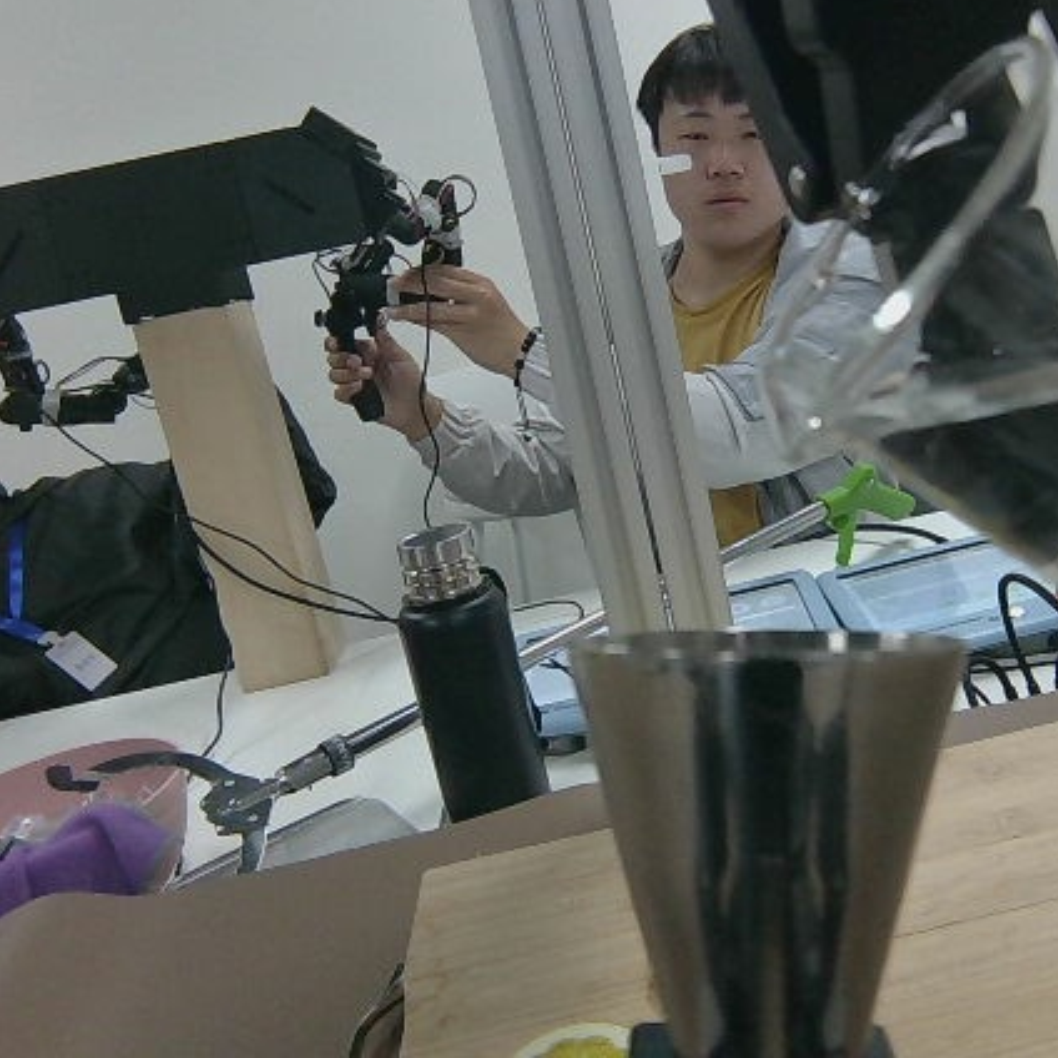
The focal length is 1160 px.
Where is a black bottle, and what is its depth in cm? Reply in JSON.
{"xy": [455, 622], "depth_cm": 72.6}
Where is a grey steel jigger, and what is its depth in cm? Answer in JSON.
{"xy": [764, 759], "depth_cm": 10.7}
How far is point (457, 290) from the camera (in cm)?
115.0
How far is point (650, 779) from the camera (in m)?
0.115
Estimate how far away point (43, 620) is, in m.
1.381
